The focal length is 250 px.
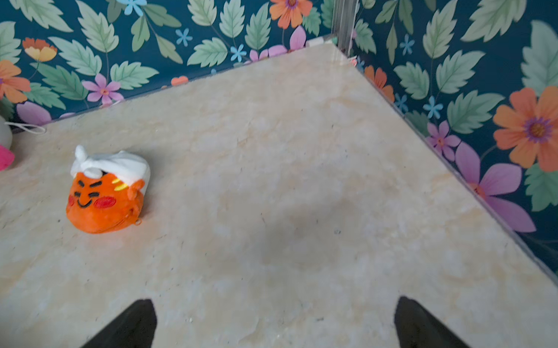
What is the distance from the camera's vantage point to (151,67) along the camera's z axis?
43.9cm

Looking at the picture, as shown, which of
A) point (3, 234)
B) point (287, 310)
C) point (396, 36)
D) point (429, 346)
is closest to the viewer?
point (429, 346)

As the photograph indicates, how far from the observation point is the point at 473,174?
1.164 ft

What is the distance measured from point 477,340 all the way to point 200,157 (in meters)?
0.353

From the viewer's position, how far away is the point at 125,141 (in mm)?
379

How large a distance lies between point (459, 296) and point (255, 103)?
13.70 inches

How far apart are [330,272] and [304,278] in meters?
0.027

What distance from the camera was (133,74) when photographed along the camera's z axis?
436 millimetres

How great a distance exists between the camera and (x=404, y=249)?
0.278m

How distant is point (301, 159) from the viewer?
13.67 inches

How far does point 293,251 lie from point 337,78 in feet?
0.993

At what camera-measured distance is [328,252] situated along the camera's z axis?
27.8 centimetres

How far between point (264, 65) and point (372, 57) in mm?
199

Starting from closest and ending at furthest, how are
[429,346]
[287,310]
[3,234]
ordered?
[429,346] < [287,310] < [3,234]

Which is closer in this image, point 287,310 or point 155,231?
point 287,310

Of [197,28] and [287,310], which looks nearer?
[287,310]

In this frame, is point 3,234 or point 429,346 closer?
point 429,346

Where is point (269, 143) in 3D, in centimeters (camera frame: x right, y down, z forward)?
(-1.4, -4.2, 36.5)

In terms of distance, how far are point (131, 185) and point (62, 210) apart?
0.426 ft

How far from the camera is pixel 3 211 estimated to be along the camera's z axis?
31.8 centimetres

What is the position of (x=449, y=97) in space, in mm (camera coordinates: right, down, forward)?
(233, -99, 358)

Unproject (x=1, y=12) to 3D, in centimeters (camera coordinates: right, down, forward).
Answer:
(-38.5, -20.9, 32.3)

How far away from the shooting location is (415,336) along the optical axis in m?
0.085
